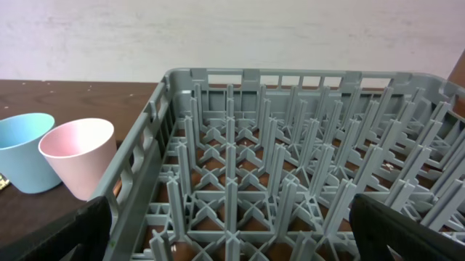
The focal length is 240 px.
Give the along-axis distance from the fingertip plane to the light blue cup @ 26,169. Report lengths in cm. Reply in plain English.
15.4 cm ahead.
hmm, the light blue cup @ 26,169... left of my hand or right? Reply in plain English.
Left, I think.
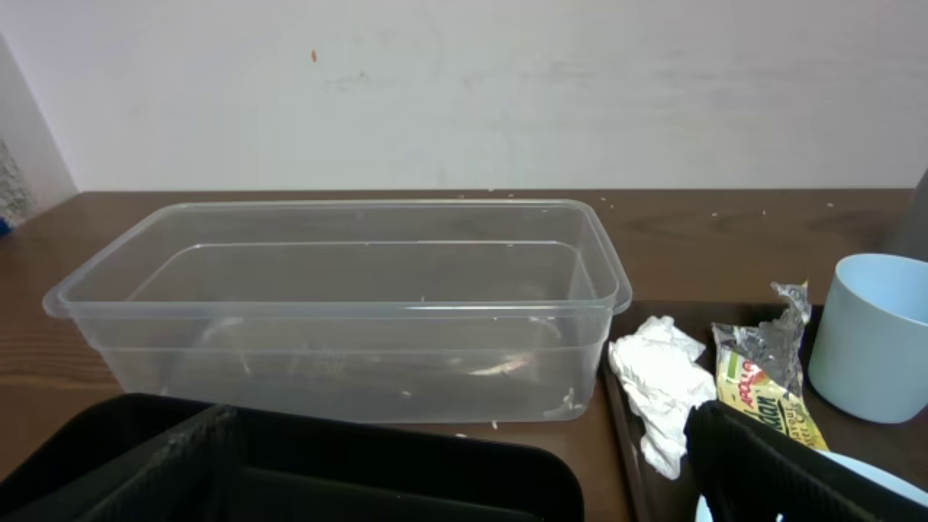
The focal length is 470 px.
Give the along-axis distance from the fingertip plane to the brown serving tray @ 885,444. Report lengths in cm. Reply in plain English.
12.9 cm ahead.
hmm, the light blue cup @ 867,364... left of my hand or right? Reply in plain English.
Right, I think.
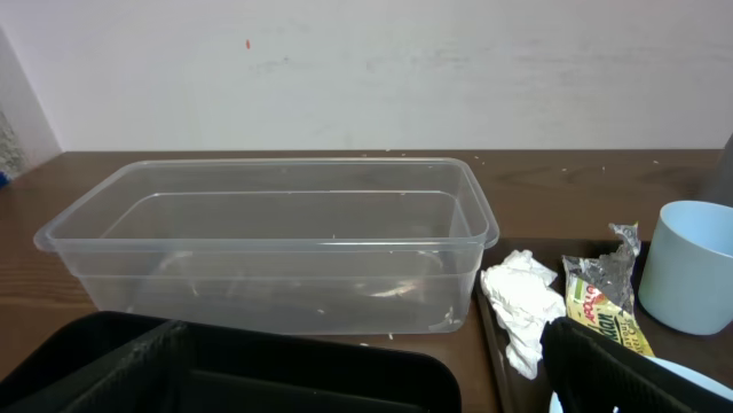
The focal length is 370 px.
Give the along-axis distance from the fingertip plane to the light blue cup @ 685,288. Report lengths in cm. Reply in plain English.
14.3 cm ahead.
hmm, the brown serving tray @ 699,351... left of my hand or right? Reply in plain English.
Right, I think.
